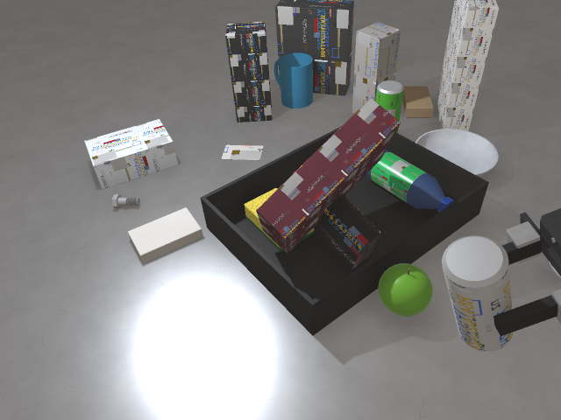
(1) distance from camera to the bolt @ (124, 201), in inches? Just the number.
Solution: 36.4
(2) Which of the box @ (327, 175) and the spot at pixel (175, 162) is at the greater distance from the camera?
Solution: spot at pixel (175, 162)
(3) the depth at the spot at pixel (96, 415), in inches? Just the number.
Solution: 24.8
(4) If I'm looking through this camera, how far away is the spot at pixel (252, 150), in inches? Just the number.
Solution: 41.7
